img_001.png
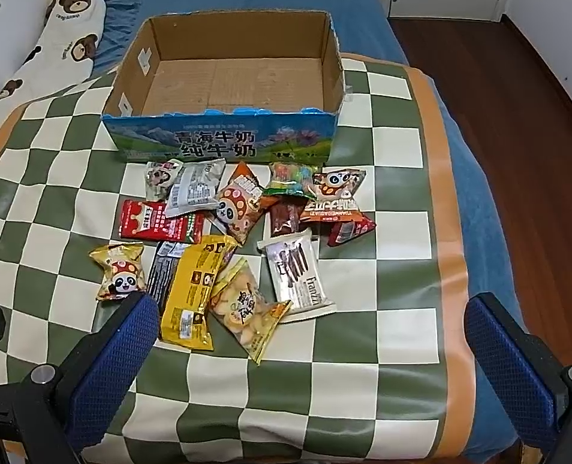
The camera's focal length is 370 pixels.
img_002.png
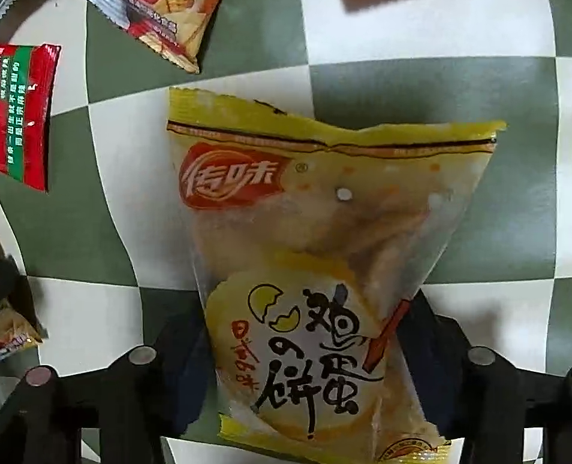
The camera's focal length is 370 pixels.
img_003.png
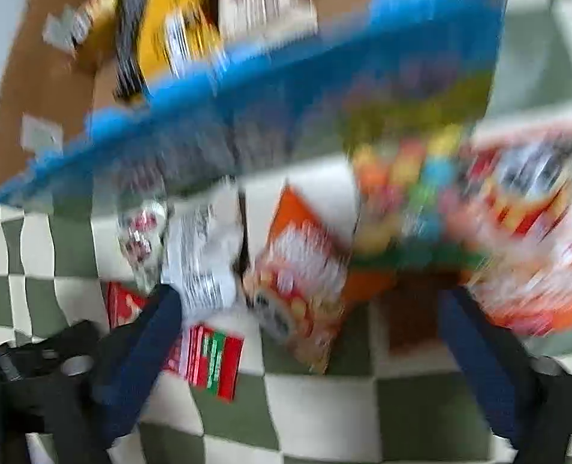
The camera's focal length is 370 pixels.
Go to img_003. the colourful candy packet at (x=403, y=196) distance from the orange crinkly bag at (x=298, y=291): 3.1 inches
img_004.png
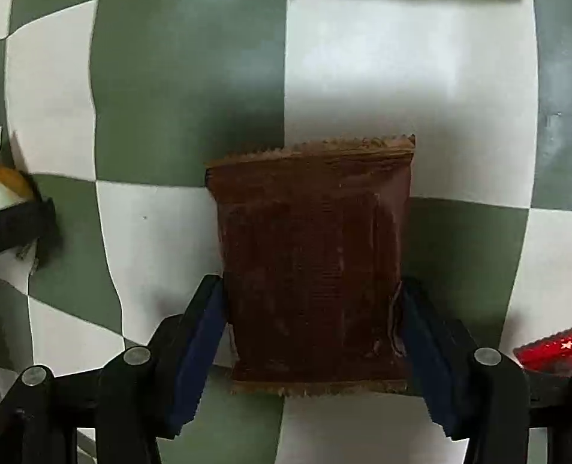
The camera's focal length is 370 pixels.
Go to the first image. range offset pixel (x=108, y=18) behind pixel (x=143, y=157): 31.7 inches
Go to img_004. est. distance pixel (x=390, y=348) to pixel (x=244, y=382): 1.9 inches
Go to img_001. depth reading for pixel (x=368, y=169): 21.0 inches
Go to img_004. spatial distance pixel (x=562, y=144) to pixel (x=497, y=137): 0.9 inches
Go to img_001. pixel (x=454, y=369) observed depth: 15.7 inches
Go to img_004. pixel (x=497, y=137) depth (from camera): 3.6 inches
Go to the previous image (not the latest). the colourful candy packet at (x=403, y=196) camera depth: 7.4 inches
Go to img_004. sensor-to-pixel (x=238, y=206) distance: 4.1 inches
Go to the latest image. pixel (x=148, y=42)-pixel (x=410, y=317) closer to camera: pixel (x=410, y=317)
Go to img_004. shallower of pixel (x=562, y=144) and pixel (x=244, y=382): pixel (x=562, y=144)
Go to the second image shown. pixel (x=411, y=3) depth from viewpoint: 3.0 inches
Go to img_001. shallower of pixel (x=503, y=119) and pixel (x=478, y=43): pixel (x=503, y=119)
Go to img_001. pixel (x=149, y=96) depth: 23.5 inches
